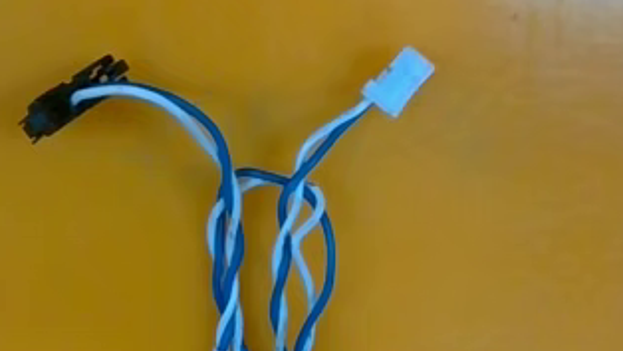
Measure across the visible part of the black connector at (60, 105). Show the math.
True span: about 1.5 cm
Edge pixels: (25, 129), (124, 63)
Apparent span = sqrt((124 - 25)^2 + (129 - 63)^2) = 119 px
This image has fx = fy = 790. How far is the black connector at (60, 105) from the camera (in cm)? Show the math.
Distance from the camera = focal length * true span / apparent span = 790 * 1.5 / 119 = 10.0 cm
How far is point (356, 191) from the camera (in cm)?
10.8
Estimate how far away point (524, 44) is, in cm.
10.5
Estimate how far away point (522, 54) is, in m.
0.105
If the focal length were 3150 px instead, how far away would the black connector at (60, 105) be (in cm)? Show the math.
Distance from the camera = focal length * true span / apparent span = 3150 * 1.5 / 119 = 39.7 cm
